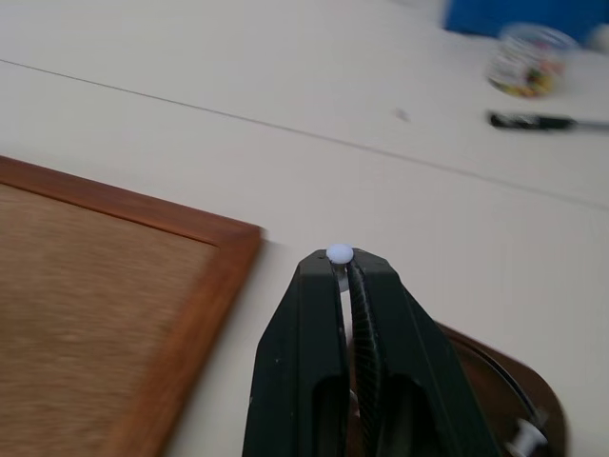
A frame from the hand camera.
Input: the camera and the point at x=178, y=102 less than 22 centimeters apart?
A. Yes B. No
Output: B
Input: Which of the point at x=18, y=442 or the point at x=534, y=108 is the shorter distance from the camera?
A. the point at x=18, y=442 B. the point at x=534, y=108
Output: A
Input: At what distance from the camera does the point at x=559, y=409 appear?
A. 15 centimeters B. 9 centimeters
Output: A
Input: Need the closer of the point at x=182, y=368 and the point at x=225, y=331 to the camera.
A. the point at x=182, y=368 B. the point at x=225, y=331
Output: A
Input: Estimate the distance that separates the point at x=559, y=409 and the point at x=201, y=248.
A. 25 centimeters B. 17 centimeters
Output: B
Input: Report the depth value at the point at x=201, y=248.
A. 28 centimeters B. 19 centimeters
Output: B
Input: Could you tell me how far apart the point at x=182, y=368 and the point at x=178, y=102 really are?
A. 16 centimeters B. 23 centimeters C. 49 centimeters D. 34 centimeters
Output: B
